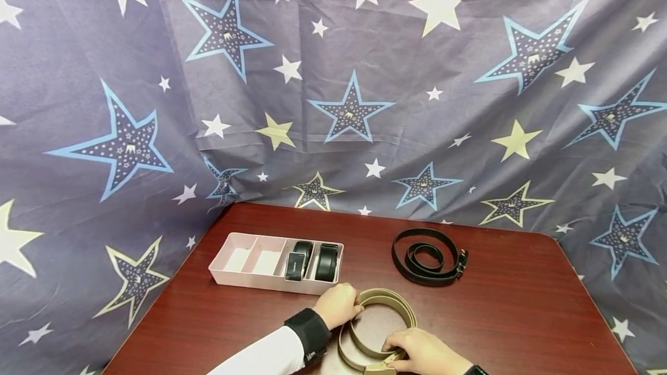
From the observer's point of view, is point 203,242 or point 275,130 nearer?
point 275,130

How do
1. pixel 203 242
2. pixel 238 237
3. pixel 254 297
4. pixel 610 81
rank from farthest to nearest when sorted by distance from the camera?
pixel 203 242 → pixel 238 237 → pixel 254 297 → pixel 610 81

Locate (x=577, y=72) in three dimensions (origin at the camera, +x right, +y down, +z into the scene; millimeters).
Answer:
(484, -255, 527)

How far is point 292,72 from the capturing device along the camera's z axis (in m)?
0.616

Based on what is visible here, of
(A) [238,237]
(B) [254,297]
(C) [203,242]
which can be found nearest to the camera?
(B) [254,297]

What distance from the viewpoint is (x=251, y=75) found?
0.654m

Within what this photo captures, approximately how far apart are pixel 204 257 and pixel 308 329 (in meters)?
0.428

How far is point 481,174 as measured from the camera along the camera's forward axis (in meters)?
0.715

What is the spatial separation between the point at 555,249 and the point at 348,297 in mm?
640

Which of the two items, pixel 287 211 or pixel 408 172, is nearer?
pixel 408 172

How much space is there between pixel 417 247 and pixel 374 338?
0.268 m

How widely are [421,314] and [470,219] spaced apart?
0.352 metres

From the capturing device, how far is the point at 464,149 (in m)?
0.694

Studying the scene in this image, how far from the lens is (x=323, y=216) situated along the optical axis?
0.902 metres

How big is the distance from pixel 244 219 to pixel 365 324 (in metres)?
0.491

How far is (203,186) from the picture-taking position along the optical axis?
68.8 centimetres

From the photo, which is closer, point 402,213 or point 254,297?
point 254,297

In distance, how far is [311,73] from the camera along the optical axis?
1.979 ft

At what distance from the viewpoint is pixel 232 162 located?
32.23 inches

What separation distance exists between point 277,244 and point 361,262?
8.83 inches

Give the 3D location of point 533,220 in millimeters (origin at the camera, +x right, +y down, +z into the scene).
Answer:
(578, 107, 789)

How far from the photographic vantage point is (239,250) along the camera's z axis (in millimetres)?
760

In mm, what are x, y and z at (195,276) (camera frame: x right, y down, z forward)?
(-329, 236, 719)
